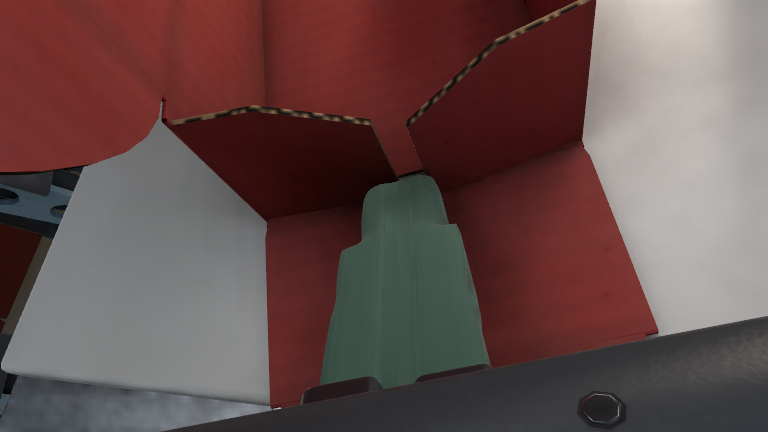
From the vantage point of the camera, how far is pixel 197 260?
0.596 feet

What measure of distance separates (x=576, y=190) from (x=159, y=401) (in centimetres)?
14.7

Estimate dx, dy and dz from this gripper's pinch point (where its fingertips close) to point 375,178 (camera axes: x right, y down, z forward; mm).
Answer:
(-9, -9, 6)

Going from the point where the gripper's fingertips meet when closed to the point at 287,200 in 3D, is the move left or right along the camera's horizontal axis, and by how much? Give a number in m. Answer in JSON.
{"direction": "left", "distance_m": 0.036}

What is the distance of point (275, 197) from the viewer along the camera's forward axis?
16.5cm

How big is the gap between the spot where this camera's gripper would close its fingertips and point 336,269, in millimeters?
30

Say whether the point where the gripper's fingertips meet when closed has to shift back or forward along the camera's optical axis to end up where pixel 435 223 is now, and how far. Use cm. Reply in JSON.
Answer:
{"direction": "back", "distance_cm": 3.0}

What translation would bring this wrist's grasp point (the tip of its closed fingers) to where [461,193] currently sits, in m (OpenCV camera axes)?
(0.017, -0.005, 0.012)

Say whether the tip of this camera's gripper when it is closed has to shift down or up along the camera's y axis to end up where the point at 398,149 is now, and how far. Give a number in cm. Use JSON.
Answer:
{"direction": "up", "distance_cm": 2.0}

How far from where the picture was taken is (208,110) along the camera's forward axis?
0.153m

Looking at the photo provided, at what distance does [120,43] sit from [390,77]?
96mm

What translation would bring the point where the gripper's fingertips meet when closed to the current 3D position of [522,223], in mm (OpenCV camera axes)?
(33, 4, 2)

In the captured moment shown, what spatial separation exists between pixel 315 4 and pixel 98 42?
12.4 cm

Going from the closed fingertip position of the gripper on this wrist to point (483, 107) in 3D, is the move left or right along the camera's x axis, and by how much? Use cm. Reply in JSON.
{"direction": "right", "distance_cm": 1.8}

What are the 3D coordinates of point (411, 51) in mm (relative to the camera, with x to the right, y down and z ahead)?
(10, -60, 195)

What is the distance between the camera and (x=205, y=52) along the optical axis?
16.1 cm

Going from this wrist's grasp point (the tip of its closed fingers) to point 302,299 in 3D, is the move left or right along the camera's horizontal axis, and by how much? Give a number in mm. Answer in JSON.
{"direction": "left", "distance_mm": 31}

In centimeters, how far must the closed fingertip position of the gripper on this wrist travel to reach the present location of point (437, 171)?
1.4

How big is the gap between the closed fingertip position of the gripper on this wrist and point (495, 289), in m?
0.033

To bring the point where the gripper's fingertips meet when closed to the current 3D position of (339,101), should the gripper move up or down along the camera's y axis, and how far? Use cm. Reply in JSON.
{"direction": "up", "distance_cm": 4.0}
